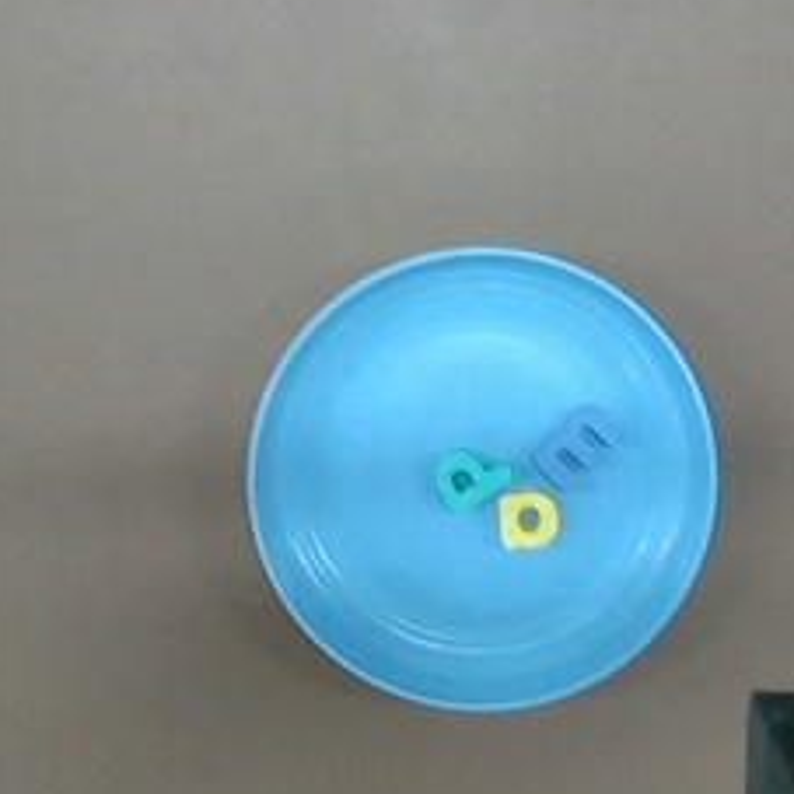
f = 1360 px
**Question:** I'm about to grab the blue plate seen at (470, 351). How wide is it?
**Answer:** 0.196 m.

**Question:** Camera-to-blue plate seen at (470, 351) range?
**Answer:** 0.587 m.

